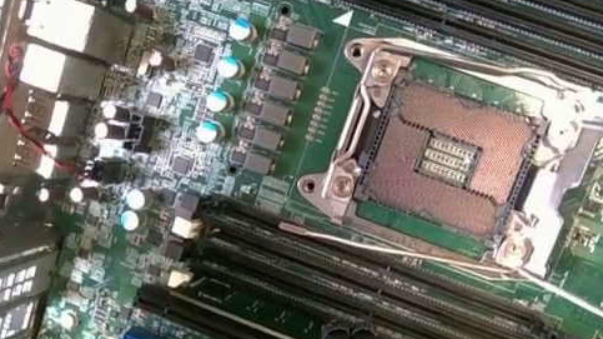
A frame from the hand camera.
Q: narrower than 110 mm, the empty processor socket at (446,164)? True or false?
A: True
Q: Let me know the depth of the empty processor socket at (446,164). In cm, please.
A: 19.1 cm
